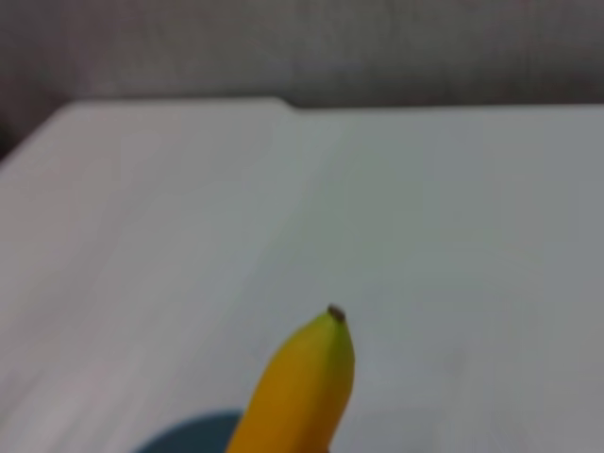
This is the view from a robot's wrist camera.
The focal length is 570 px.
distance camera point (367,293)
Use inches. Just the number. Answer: 15.5
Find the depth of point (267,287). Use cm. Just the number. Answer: 43.1
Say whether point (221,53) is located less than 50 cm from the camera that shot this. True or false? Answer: false
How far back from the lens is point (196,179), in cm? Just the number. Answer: 56.8
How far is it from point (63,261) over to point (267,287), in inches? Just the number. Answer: 8.9
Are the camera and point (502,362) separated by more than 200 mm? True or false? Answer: true
